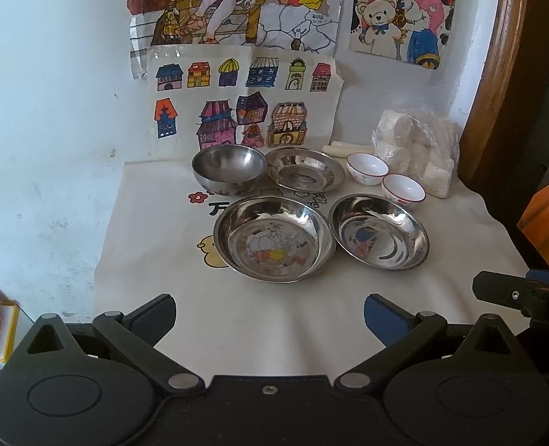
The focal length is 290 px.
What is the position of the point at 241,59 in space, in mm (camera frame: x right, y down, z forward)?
(-59, -301, 474)

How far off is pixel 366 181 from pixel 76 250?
2.485 ft

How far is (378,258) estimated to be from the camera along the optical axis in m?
0.422

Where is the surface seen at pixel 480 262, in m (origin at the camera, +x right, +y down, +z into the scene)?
(0.381, 0.073, 0.438)

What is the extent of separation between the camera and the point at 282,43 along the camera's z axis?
470 millimetres

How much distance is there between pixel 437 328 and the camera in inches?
3.16

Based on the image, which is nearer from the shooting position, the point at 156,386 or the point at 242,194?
the point at 156,386

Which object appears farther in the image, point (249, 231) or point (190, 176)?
point (190, 176)

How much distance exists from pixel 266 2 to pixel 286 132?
0.922 feet

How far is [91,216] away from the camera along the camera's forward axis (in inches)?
24.29

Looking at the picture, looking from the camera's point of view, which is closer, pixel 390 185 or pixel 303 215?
pixel 303 215

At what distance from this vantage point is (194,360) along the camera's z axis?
0.292m

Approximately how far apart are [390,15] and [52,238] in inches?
38.54

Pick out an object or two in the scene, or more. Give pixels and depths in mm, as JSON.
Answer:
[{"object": "steel bowl", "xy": [229, 167], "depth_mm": 522}]

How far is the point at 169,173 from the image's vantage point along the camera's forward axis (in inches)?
21.41

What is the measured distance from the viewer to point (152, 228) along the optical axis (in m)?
0.436

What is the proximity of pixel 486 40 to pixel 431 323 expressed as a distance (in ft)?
2.512

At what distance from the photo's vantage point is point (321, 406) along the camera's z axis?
0.166 feet
